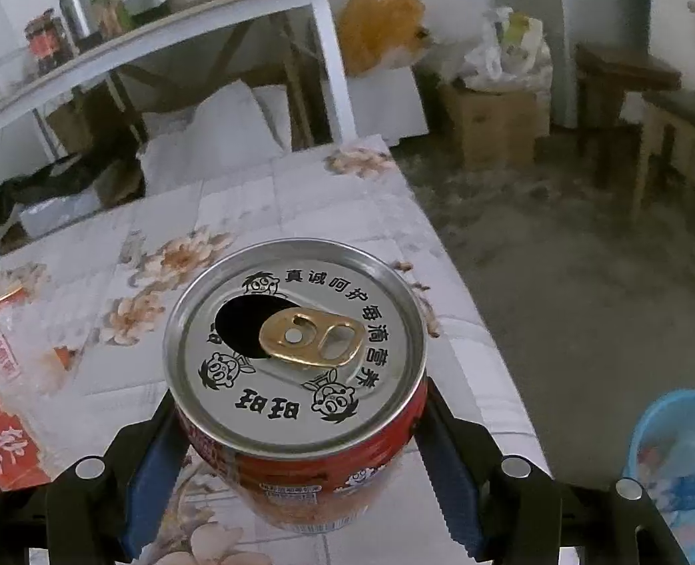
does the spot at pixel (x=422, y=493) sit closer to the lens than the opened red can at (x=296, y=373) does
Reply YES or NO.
NO.

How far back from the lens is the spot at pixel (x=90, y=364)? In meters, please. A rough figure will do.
About 0.30 m.

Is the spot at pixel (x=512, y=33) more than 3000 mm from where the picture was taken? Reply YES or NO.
NO.

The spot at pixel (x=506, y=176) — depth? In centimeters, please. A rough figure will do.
About 134 cm.

